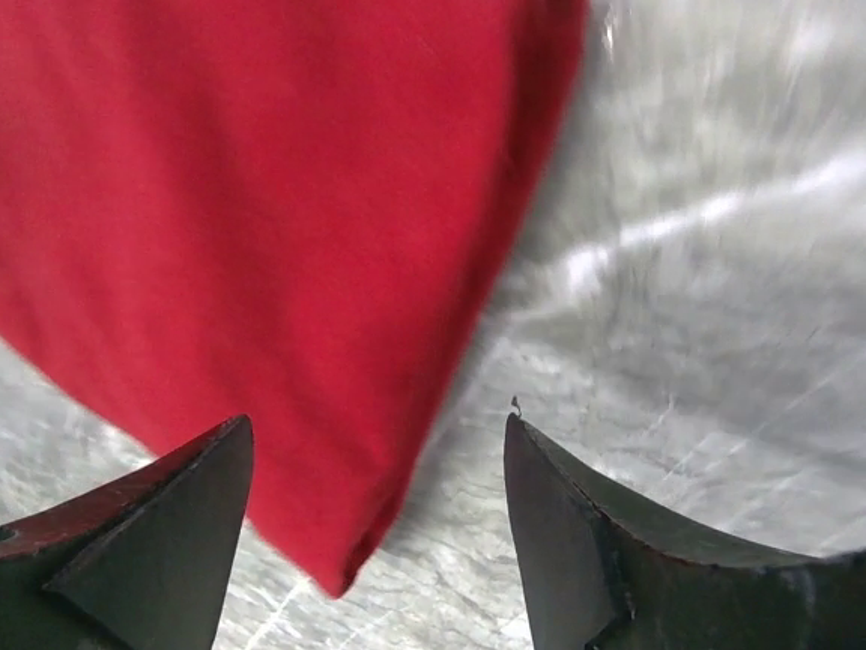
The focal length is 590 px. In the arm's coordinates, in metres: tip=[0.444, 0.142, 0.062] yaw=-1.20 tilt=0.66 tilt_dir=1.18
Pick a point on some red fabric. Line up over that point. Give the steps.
Red fabric: at (215, 209)
Where the gripper would land: (438, 376)
Error right in the picture ≈ -0.074 m
Error up in the picture ≈ 0.044 m
Picture right, in the arm's axes = (cos(yaw), sin(yaw)) = (cos(-1.20), sin(-1.20)) = (0.362, -0.932)
Picture up, in the arm's axes = (-sin(yaw), cos(yaw)) = (0.932, 0.362)
Move = error right · picture right + error up · picture up = -0.074 · (0.362, -0.932) + 0.044 · (0.932, 0.362) = (0.014, 0.085) m
Goal = tip + move = (0.444, 0.142) + (0.014, 0.085) = (0.458, 0.227) m
Length of the move = √(0.014² + 0.085²) = 0.086 m
Already lined up (within 0.02 m)? 0.086 ≥ 0.02, so no
